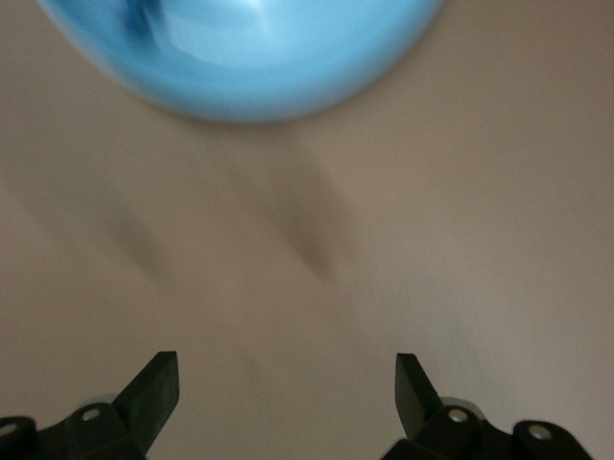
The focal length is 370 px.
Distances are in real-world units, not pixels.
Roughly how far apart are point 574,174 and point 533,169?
23 millimetres

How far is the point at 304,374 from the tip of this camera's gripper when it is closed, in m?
0.064

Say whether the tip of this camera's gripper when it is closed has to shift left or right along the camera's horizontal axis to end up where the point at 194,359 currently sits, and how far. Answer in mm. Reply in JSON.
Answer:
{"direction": "left", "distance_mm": 59}

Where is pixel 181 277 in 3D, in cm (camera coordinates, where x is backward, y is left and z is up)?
(-21.0, 7.3, -2.5)

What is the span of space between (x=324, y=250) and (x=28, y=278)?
0.169m

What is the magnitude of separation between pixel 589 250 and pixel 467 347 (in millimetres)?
88

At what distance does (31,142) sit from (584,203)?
0.989 feet

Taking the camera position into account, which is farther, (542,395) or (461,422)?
(542,395)

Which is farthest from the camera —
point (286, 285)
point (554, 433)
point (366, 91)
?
point (286, 285)

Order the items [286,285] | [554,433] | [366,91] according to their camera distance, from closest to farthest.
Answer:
[554,433] → [366,91] → [286,285]

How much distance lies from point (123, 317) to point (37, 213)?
7.4 centimetres

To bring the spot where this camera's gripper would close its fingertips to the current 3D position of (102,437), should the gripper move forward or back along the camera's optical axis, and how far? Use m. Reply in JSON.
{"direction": "back", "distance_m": 0.073}

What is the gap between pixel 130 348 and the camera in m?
0.219

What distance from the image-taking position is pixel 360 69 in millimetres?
178

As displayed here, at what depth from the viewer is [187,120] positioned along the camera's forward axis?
192 millimetres

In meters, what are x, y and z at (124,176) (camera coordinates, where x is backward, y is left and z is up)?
(-0.198, 0.099, 0.031)

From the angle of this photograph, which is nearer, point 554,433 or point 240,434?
point 554,433

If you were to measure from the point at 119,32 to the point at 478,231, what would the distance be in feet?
0.686

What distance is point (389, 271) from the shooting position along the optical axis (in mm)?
211

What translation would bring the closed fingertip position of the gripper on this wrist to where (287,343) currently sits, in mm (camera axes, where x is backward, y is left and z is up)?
(-55, 3, -3)

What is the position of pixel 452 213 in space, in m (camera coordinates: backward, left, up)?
(-0.205, -0.079, 0.012)

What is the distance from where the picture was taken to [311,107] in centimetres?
19.0

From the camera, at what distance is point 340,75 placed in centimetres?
17.5

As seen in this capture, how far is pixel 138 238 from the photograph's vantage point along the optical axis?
0.673 feet

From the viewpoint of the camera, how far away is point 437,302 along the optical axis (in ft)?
0.708

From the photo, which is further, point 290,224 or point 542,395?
point 542,395

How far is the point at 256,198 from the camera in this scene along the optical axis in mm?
201
